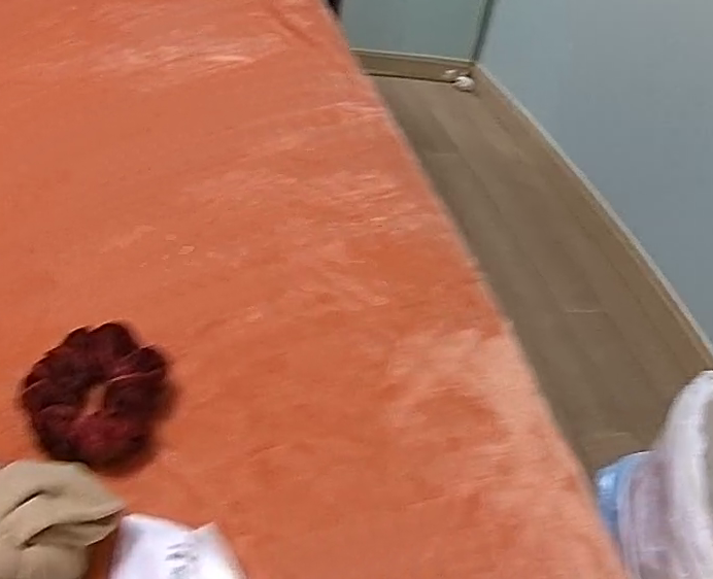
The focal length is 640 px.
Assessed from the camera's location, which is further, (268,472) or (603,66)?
(603,66)

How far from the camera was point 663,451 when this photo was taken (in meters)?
0.329

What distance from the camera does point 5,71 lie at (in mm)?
611

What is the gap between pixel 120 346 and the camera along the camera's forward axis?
318 mm

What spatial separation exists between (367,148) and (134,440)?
0.350m

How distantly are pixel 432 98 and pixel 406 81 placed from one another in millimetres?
121

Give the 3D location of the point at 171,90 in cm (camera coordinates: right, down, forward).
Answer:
(-18.2, -20.5, 59.5)

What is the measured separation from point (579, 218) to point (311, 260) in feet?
4.141

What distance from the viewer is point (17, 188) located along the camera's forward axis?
1.469 ft

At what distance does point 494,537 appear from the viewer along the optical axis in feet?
0.950

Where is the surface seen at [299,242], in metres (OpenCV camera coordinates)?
(-0.039, -0.033, 0.438)

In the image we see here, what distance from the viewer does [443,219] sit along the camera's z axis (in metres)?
0.518

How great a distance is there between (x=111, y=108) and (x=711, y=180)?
111.5 cm

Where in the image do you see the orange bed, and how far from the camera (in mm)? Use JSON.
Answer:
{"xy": [91, 176], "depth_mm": 467}

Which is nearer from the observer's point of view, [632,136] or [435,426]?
[435,426]

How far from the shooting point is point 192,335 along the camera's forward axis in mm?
359

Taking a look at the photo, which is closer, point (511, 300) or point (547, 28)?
point (511, 300)

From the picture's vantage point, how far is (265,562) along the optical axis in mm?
262
